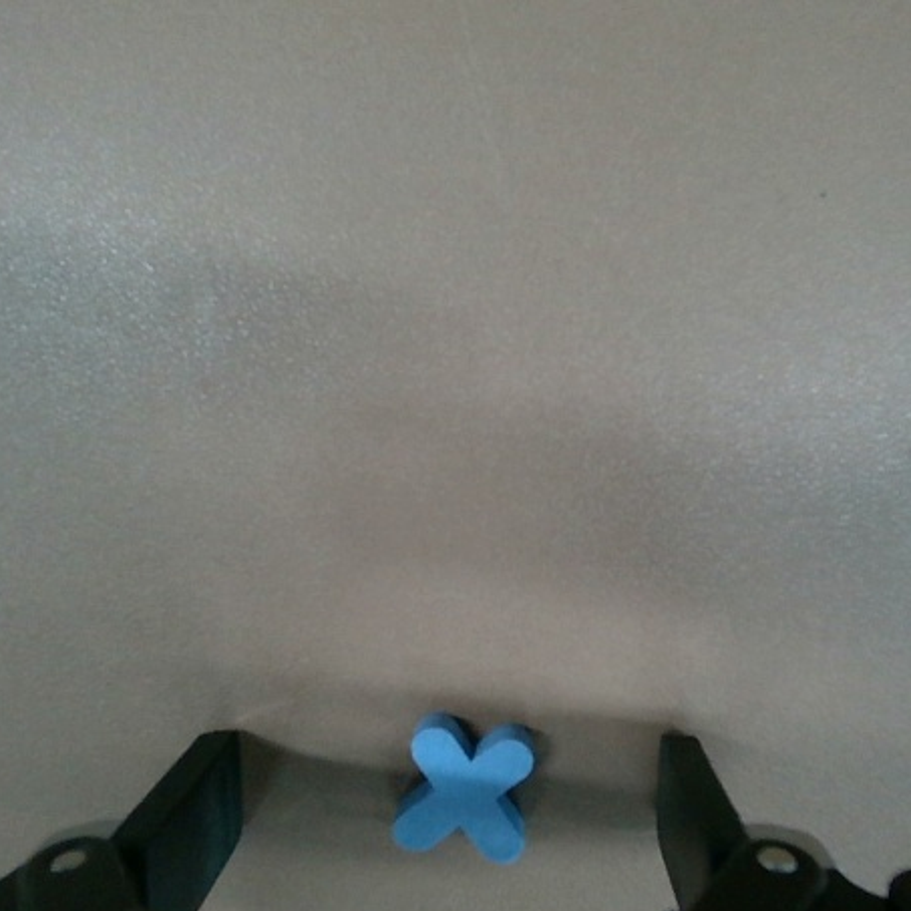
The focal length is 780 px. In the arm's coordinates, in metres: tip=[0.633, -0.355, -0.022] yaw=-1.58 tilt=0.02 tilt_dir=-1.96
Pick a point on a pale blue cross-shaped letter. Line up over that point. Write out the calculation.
Pale blue cross-shaped letter: pixel (467, 783)
Where the gripper would land: (450, 785)
Offset right in the image: about 0.004 m
Offset up in the image: about 0.011 m
Image right, in the arm's axes = (cos(yaw), sin(yaw)) = (cos(-1.58), sin(-1.58)) = (-0.009, -1.000)
Image up, in the arm's axes = (-sin(yaw), cos(yaw)) = (1.000, -0.009)
Move = offset right * image right + offset up * image up = 0.004 * (-0.009, -1.000) + 0.011 * (1.000, -0.009) = (0.011, -0.004) m
New position = tip + move = (0.633, -0.355) + (0.011, -0.004) = (0.644, -0.359) m
Distance to move = sqrt(0.011^2 + (-0.004)^2) = 0.012 m
Lined up before the move (within 0.02 m)? 0.012 < 0.02, so yes
